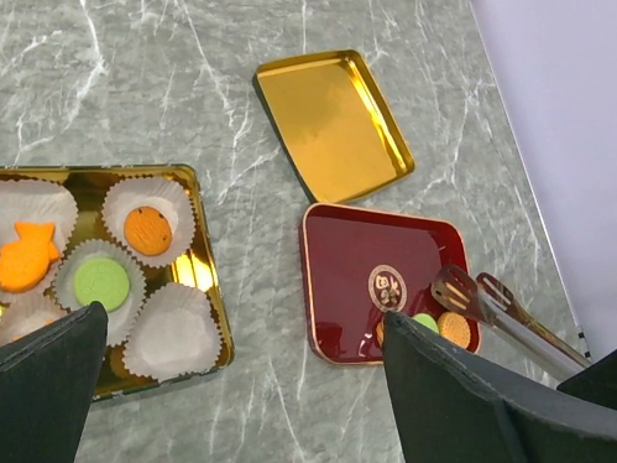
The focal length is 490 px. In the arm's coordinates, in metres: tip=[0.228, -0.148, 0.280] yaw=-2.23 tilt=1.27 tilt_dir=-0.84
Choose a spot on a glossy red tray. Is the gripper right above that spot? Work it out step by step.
Glossy red tray: pixel (371, 264)
Spot straight below the gripper: (83, 384)
Gap right in the picture: about 0.287 m
Gap up in the picture: about 0.146 m
Picture right, in the arm's axes = (cos(yaw), sin(yaw)) = (cos(-2.23), sin(-2.23)) = (-0.612, -0.790)
Picture up, in the arm's axes = (-sin(yaw), cos(yaw)) = (0.790, -0.612)
Move = gap right * picture right + gap up * picture up = 0.287 * (-0.612, -0.790) + 0.146 * (0.790, -0.612) = (-0.060, -0.316) m
Target = tip + move = (0.228, -0.148) + (-0.060, -0.316) = (0.168, -0.464) m
Length of the move = sqrt((-0.060)^2 + (-0.316)^2) = 0.322 m
Lined up (within 0.02 m)? 0.322 >= 0.02, so no
